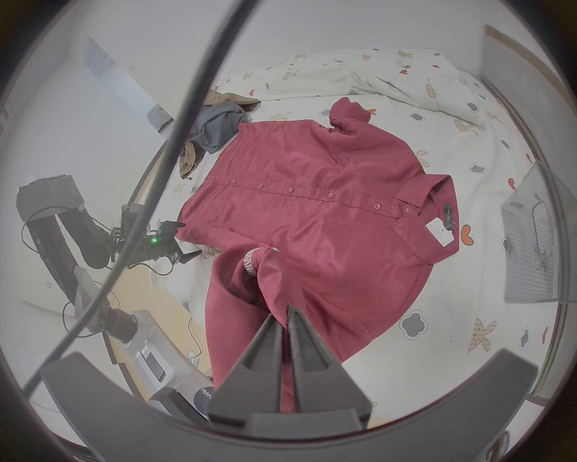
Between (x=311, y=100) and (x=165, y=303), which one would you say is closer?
(x=311, y=100)

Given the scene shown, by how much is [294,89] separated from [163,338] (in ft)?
3.198

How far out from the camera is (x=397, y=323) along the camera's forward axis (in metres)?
0.191

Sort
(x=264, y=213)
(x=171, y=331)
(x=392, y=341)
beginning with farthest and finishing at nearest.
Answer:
(x=171, y=331) → (x=264, y=213) → (x=392, y=341)

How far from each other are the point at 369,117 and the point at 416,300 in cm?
38.3

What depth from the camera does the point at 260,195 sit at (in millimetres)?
374

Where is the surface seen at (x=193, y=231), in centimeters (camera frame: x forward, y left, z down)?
(37.6, 25.1, -0.1)

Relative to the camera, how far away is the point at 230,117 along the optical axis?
50.9 centimetres

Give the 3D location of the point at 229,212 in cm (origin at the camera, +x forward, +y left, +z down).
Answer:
(39.3, 15.4, -4.9)

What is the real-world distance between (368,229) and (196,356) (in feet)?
3.511

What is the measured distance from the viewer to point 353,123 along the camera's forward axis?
274 mm

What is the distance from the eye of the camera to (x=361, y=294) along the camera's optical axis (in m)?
0.217

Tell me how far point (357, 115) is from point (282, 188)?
0.244m

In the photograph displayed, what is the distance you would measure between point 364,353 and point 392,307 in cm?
8.7

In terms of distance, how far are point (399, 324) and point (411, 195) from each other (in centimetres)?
21.8

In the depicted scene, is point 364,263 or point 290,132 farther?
point 290,132

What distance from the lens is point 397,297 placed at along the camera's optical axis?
0.641 feet

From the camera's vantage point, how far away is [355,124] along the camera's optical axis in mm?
270

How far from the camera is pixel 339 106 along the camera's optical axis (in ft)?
0.981

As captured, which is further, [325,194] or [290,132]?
[290,132]

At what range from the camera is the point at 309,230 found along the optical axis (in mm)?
287

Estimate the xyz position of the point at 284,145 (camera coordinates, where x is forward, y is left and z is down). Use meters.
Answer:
(0.394, 0.009, -0.234)

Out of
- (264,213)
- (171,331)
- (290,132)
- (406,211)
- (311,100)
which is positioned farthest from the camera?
(171,331)
